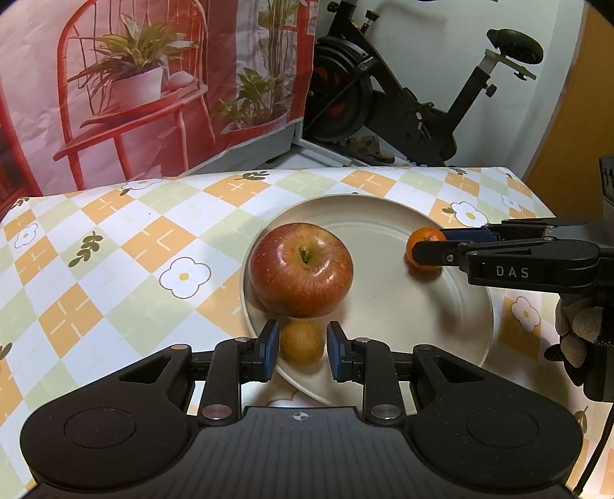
Query: With axes x right, y up, z forward, give the vector in cm that goes from the camera to the red apple.
Result: (-0.1, -0.5, 16.5)
